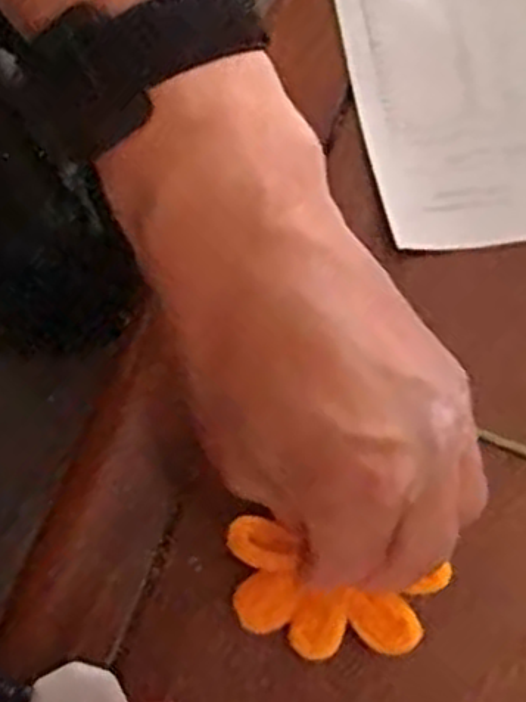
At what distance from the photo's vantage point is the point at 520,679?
357mm

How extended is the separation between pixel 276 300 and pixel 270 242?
0.016 metres

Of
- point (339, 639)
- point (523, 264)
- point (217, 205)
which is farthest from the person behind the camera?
point (523, 264)

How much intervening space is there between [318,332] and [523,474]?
142 millimetres

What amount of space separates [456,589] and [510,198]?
161 mm

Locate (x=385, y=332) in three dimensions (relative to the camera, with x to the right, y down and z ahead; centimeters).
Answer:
(3.4, -0.5, 29.0)

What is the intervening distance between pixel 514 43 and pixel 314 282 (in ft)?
0.679

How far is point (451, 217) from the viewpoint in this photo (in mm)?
412

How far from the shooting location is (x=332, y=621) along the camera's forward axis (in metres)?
0.348

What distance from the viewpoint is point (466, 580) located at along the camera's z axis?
35.7cm

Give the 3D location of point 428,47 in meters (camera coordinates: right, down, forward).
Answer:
(0.066, -0.124, 0.432)

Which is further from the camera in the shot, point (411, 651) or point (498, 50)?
point (498, 50)

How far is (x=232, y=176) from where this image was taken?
282 millimetres

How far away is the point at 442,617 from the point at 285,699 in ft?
0.210

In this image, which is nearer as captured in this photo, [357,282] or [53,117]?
[357,282]

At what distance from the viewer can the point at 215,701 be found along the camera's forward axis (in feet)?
1.127

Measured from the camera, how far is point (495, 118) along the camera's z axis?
16.82 inches

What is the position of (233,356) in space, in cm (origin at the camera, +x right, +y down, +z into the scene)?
(-0.9, 0.2, 28.2)

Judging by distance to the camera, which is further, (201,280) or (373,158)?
(373,158)

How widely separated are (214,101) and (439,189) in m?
0.160

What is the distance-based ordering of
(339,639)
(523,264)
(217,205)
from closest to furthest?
(217,205) → (339,639) → (523,264)

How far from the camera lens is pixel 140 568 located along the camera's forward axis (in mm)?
354

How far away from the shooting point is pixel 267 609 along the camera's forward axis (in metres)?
0.350
